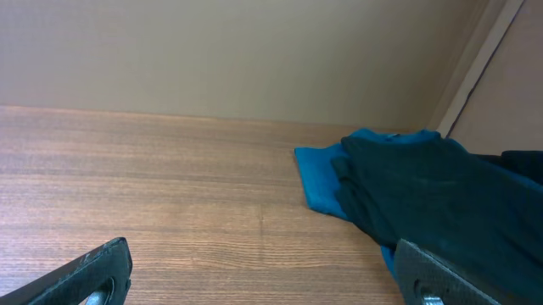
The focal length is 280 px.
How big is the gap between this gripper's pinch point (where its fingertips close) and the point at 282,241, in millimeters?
239

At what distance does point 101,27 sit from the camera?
1.588ft

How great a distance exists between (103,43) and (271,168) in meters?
0.383

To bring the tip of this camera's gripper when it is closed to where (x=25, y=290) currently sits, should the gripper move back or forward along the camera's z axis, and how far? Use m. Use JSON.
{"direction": "back", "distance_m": 0.036}

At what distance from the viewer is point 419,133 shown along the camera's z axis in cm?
58.6

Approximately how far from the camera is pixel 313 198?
0.386 m

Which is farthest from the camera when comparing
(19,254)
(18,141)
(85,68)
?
(85,68)

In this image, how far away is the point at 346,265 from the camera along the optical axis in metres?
0.305

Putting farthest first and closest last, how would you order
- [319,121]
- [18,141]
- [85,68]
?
[319,121] → [85,68] → [18,141]

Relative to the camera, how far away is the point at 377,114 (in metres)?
0.644

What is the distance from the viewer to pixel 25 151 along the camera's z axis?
415mm

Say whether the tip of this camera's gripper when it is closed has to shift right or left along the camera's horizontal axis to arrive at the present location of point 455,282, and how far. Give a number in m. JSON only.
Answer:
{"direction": "right", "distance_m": 0.046}

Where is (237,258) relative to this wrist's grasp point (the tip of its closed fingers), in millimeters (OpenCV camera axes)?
(-34, 81, 200)

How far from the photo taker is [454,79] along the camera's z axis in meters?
0.604

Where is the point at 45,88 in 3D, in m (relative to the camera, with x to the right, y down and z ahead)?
(-0.435, -0.123, 0.530)

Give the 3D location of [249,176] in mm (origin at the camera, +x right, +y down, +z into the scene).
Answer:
(-30, 39, 428)

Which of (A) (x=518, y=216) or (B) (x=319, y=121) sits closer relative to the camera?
(A) (x=518, y=216)

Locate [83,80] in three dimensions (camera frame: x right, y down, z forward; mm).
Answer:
(-360, -139, 529)

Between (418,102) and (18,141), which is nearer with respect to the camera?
(18,141)

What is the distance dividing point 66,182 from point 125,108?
9.62 inches

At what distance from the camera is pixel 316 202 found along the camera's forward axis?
1.244 ft

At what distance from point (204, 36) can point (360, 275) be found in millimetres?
465

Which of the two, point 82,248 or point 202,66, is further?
point 202,66

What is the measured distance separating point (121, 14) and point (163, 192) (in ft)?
1.097

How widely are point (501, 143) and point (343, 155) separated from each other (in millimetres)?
310

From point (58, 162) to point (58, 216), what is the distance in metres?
0.123

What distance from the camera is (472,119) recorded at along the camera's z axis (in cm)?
58.2
